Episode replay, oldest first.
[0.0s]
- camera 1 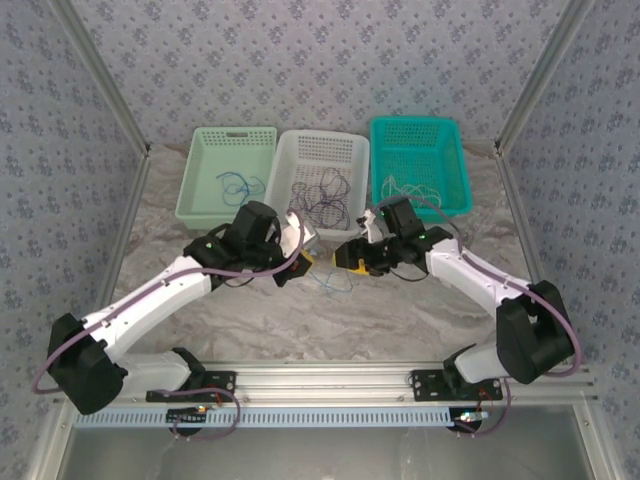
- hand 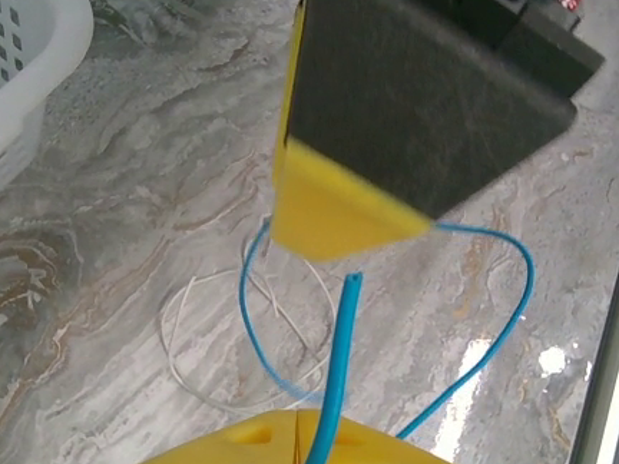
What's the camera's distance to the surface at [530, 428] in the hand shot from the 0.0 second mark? 0.298 meters from the camera.
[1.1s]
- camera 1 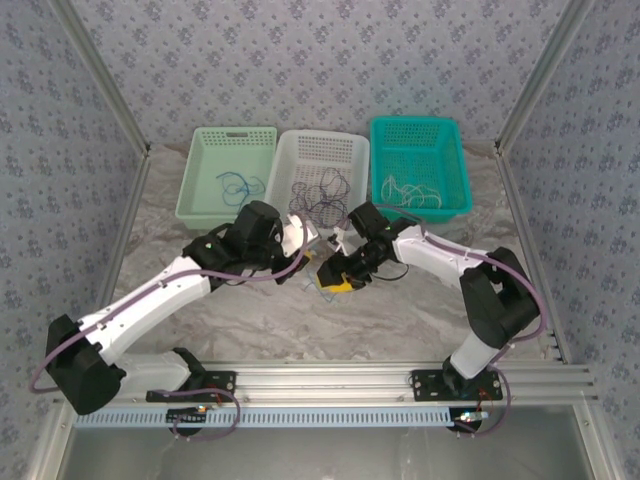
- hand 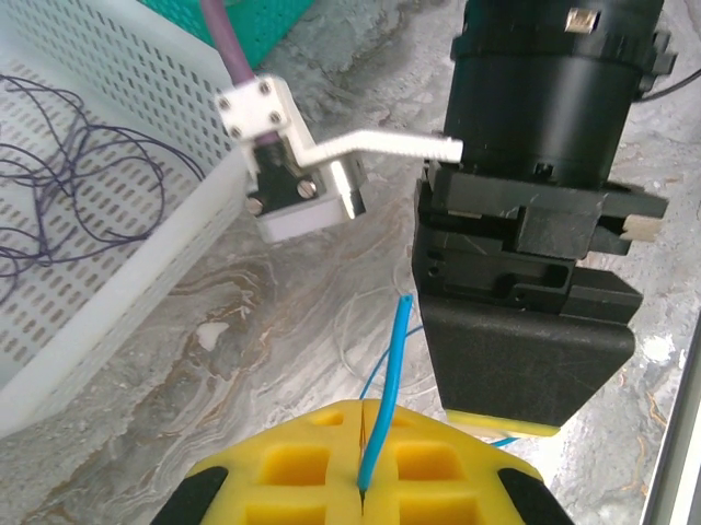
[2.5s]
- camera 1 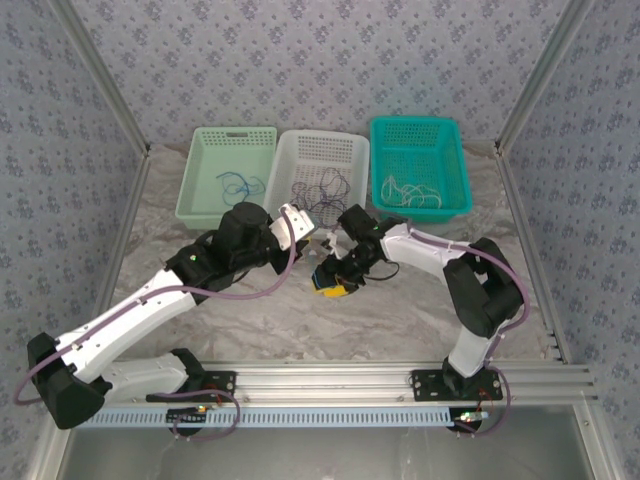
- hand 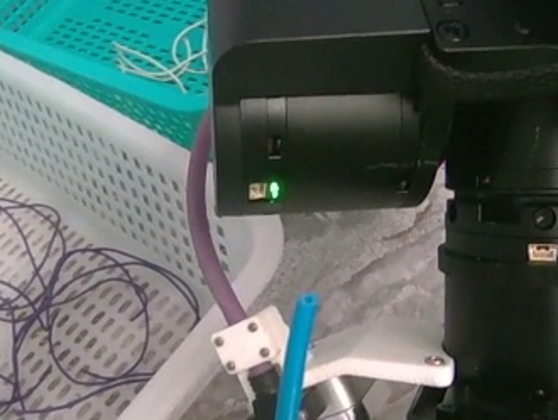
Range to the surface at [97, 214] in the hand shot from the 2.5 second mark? That's 0.443 meters.
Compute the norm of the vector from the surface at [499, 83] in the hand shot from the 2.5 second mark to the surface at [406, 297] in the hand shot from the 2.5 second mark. They're about 0.253 meters apart.
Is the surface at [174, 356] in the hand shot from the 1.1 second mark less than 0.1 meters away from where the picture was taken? No.
